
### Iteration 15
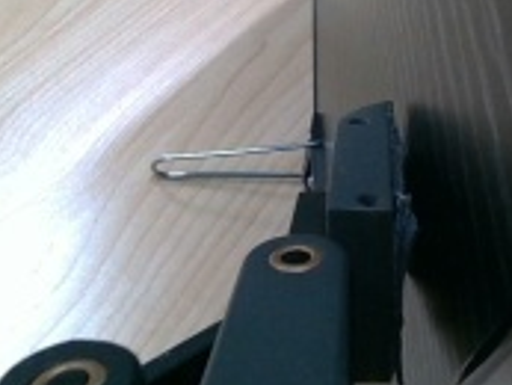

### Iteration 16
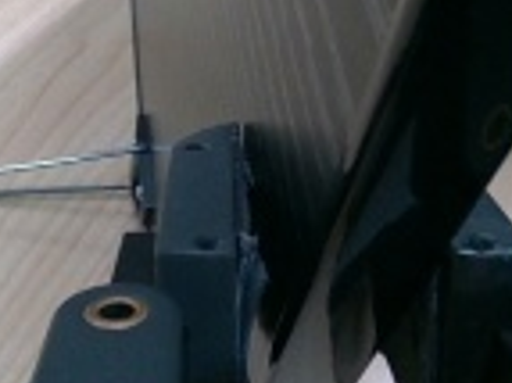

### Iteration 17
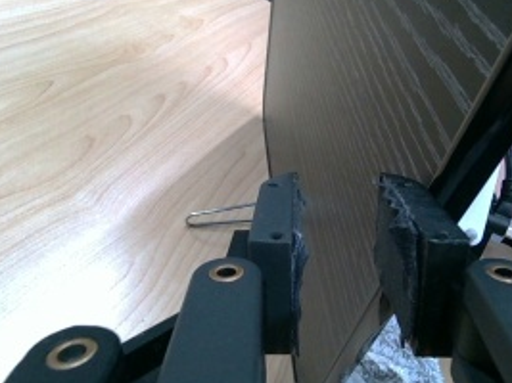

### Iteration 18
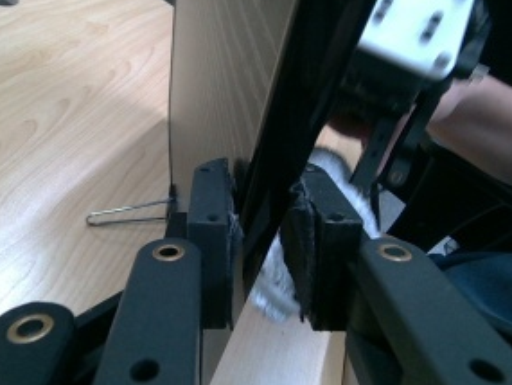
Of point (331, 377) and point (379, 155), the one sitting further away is point (331, 377).
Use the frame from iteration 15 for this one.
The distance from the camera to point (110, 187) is 28.2 cm.
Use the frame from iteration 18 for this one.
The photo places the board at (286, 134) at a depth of 8.6 cm.
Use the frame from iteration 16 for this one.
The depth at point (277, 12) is 9.9 cm.
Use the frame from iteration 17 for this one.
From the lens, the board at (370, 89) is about 14.3 cm away.
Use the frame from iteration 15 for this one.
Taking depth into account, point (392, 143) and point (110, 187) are 19.9 cm apart.
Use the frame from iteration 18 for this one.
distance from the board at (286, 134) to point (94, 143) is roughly 31.4 cm
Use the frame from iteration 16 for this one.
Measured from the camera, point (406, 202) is 7.4 cm away.
